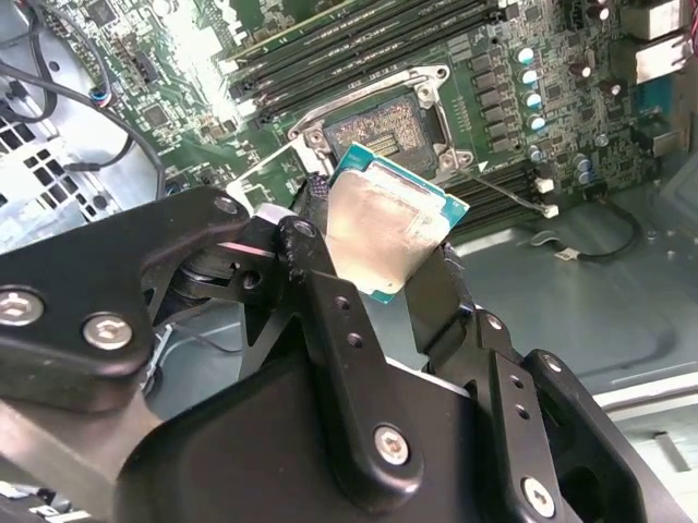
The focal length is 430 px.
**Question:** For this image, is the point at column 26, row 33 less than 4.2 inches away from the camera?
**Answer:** No.

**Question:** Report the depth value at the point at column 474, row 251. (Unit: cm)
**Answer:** Approximately 31.1 centimetres.

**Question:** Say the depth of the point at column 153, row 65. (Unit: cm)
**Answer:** Approximately 24.9 centimetres.

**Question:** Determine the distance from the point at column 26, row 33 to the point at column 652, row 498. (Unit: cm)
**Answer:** Approximately 32.7 centimetres.

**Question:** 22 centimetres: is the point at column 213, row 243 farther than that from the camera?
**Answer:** No.

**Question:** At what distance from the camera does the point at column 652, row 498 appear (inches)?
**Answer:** Approximately 3.2 inches.

